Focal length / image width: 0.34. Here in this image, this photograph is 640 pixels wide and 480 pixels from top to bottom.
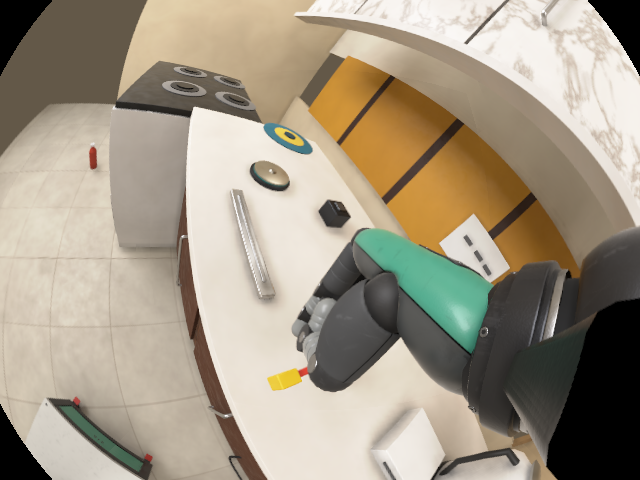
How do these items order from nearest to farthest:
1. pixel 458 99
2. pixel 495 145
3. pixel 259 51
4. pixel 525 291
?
pixel 525 291, pixel 495 145, pixel 458 99, pixel 259 51

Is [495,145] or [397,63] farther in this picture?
[397,63]

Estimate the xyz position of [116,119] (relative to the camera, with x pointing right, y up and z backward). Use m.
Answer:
(-0.736, 0.436, -0.444)

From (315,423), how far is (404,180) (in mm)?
1048

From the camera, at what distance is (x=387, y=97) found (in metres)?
1.04

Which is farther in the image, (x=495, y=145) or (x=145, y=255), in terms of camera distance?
(x=145, y=255)

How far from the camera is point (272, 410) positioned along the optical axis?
0.760 ft

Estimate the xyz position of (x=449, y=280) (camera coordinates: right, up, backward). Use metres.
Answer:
(0.049, -0.015, -0.071)

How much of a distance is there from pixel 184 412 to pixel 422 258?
3.870ft

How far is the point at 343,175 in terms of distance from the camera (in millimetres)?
1399

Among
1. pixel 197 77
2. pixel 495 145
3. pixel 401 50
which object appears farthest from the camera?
pixel 401 50

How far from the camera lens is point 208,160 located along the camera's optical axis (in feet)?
1.57

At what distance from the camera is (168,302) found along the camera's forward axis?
0.94 meters

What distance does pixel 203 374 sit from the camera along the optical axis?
680 millimetres

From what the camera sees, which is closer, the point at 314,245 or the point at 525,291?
the point at 525,291

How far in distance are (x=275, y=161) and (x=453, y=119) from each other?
0.85m

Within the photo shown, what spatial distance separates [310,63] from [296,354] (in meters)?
2.24

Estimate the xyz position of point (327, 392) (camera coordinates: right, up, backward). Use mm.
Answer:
(12, -249, -293)

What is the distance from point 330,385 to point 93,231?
5.148 feet

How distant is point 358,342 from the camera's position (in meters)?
0.09

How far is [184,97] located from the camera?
25.50 inches

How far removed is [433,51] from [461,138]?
1.760 feet

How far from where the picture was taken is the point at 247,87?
5.112 ft
